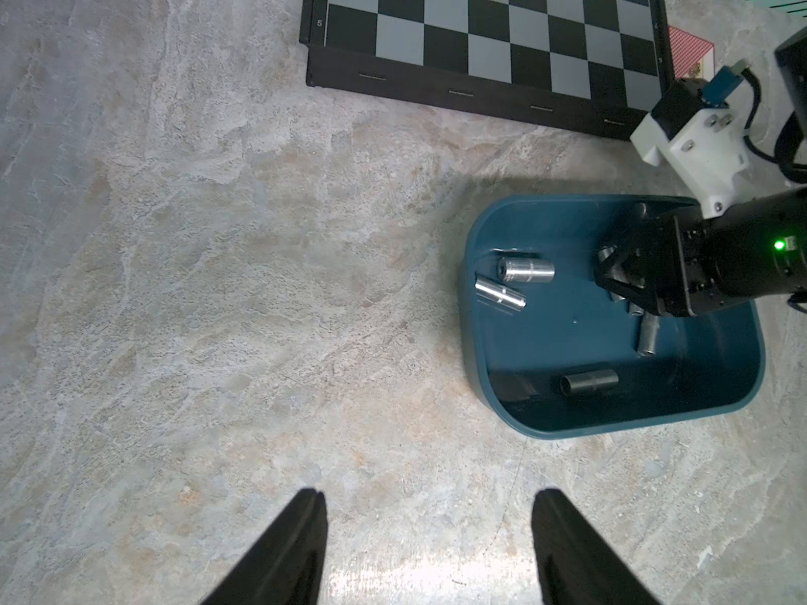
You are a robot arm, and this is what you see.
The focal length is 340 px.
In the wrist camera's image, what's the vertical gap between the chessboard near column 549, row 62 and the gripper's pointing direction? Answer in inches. 5.4 up
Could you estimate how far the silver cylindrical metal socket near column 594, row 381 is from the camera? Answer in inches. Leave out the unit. 11.6
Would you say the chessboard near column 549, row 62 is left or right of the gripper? right
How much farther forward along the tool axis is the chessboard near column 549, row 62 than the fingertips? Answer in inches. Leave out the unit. 12.6
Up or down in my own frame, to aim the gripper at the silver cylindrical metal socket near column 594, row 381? down
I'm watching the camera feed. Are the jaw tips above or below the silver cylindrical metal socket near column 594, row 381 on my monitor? below
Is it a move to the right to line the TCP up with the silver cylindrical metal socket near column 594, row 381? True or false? true
